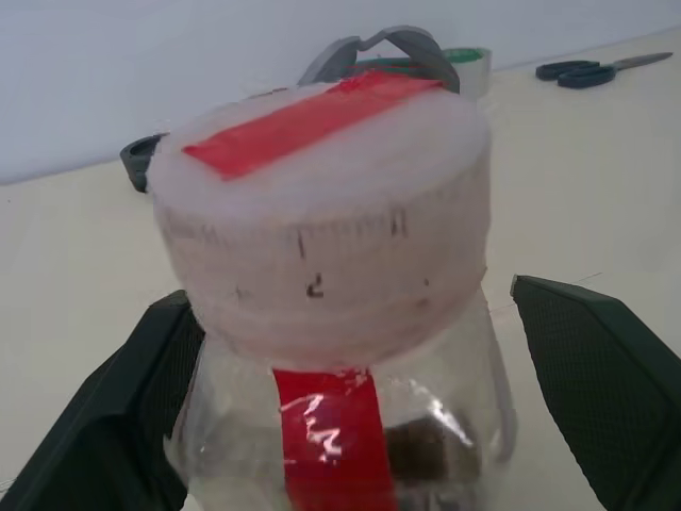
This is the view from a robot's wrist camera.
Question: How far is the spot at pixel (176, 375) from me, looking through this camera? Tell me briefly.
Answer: From the lens, the spot at pixel (176, 375) is about 70 mm away.

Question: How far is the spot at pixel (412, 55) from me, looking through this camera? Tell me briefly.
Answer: From the lens, the spot at pixel (412, 55) is about 447 mm away.

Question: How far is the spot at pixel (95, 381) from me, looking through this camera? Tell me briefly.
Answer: From the lens, the spot at pixel (95, 381) is about 64 mm away.

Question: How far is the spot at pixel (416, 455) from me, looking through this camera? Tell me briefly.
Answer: From the lens, the spot at pixel (416, 455) is about 78 mm away.

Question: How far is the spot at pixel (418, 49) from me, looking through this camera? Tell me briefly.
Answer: From the lens, the spot at pixel (418, 49) is about 442 mm away.

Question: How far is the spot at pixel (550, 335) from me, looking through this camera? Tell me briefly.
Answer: From the lens, the spot at pixel (550, 335) is about 85 mm away.

